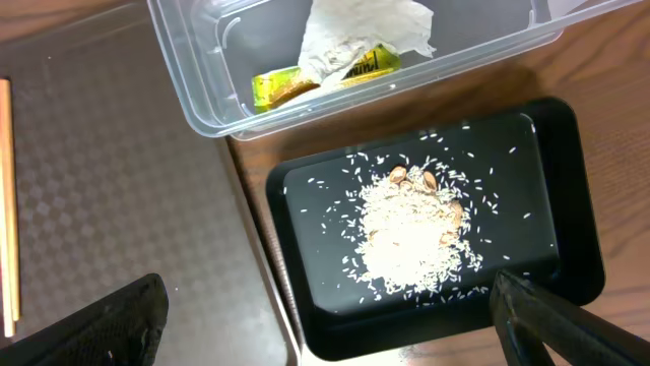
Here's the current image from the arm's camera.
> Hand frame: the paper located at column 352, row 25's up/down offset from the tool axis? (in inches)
3.0in up.
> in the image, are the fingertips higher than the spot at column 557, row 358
Yes.
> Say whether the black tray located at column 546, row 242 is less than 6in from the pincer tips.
No.
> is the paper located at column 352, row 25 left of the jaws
No.
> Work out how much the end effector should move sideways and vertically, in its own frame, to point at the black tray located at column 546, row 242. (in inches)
8.8in right, 4.7in down.
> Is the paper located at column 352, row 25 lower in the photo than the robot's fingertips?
No.
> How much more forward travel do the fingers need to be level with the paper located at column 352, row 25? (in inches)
9.6in.
